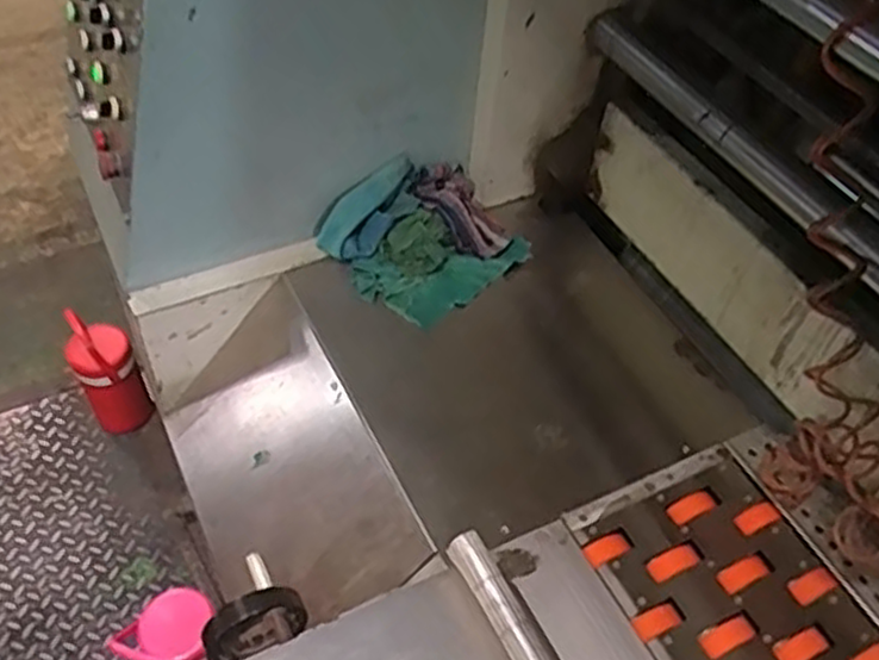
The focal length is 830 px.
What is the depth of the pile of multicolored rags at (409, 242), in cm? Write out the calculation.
Endpoints: (362, 179), (471, 302)
Physical size ~ 25.0 cm
Apparent size = sqrt((471 - 362)**2 + (302 - 179)**2) = 164 px
Depth = focal length * physical size / apparent size = 830 * 25.0 / 164 = 126.5 cm
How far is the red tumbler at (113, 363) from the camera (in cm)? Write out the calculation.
Endpoints: (66, 307), (128, 432)
Physical size ~ 28.6 cm
Apparent size = sqrt((128 - 66)**2 + (432 - 307)**2) = 140 px
Depth = focal length * physical size / apparent size = 830 * 28.6 / 140 = 169.6 cm
